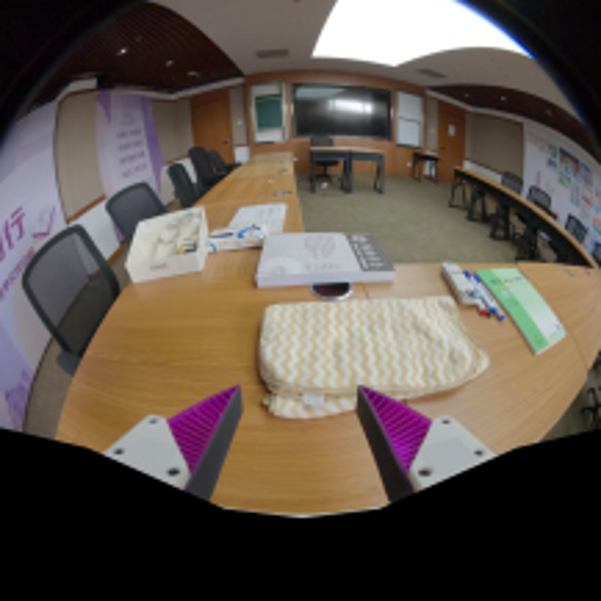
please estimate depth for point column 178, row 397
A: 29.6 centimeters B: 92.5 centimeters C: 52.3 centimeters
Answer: A
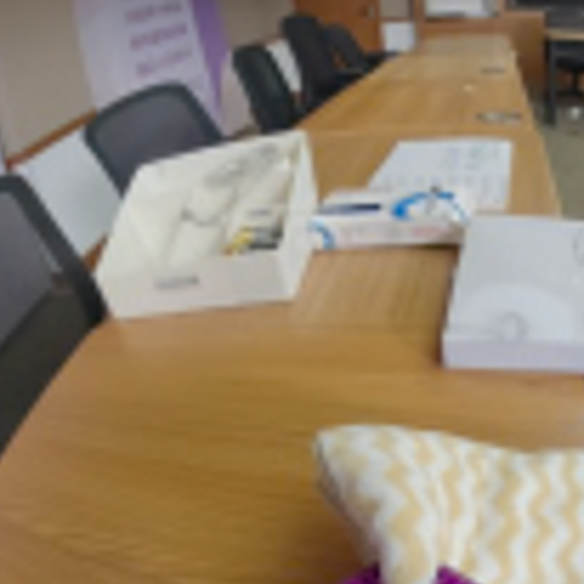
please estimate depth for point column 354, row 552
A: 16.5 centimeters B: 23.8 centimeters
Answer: B
